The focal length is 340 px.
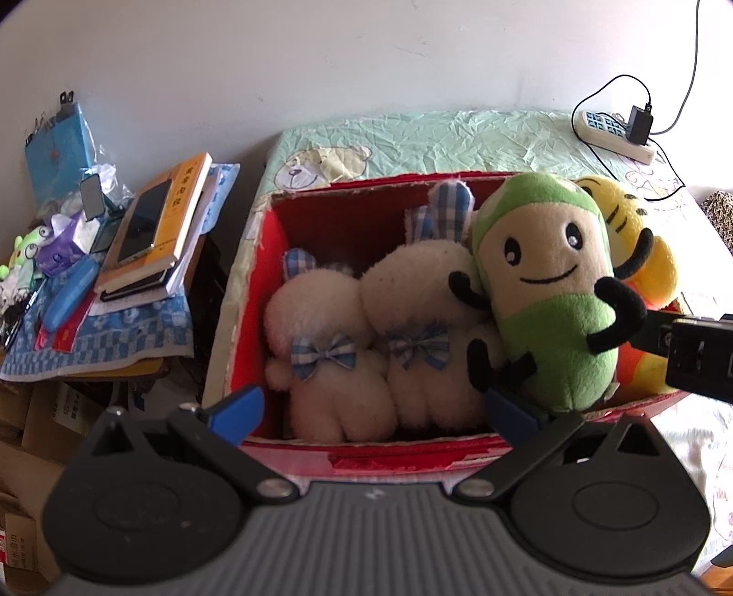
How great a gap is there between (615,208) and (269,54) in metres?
0.584

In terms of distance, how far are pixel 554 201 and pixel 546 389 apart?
0.090 m

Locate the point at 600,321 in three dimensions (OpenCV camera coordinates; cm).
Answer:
(10.6, 1.0, 12.8)

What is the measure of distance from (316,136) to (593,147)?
507 millimetres

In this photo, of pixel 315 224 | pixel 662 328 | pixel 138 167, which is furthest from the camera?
pixel 138 167

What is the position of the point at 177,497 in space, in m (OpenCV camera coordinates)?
(-0.036, 0.038, 0.050)

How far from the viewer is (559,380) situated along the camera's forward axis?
0.441 ft

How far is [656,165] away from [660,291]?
1.767ft

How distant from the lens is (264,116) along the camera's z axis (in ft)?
1.892

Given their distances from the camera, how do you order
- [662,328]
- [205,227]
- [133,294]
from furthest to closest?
[205,227] → [133,294] → [662,328]

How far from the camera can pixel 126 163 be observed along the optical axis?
59.9 centimetres

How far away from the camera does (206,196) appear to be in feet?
1.667

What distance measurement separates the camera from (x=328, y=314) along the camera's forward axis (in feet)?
0.669

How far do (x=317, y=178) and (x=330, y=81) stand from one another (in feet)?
0.731

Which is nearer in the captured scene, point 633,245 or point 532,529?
point 532,529

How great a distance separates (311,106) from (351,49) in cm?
13.8

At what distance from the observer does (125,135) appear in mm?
544

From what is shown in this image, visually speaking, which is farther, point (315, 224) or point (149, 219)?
point (149, 219)

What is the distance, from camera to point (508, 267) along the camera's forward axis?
0.152m

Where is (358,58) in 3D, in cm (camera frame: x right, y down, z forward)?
(-1.7, -42.2, 49.6)

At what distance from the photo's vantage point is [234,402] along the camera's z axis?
112 millimetres

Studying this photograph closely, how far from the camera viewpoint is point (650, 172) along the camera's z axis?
429 millimetres

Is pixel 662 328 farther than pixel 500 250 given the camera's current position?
No
